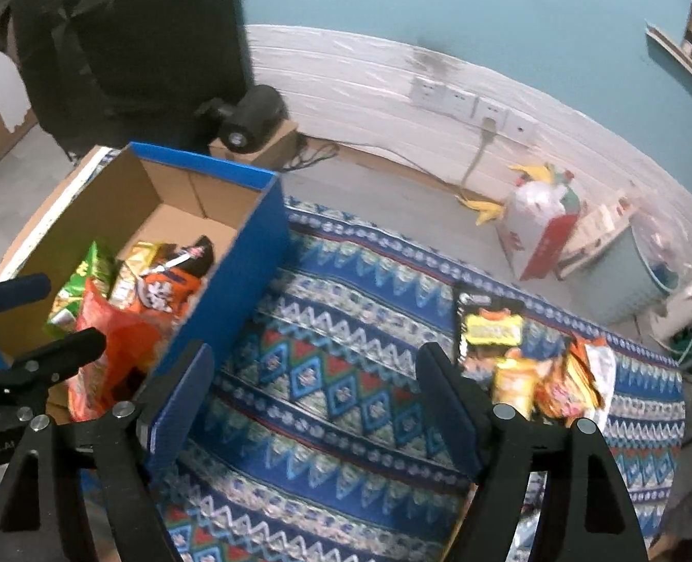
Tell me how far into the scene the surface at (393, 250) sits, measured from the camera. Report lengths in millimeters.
340mm
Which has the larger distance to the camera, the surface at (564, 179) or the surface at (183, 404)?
The surface at (564, 179)
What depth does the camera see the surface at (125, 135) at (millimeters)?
536mm
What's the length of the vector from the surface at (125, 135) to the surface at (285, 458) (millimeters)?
724mm
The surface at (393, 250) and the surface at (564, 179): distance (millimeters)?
612mm
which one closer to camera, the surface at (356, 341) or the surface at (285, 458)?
The surface at (285, 458)
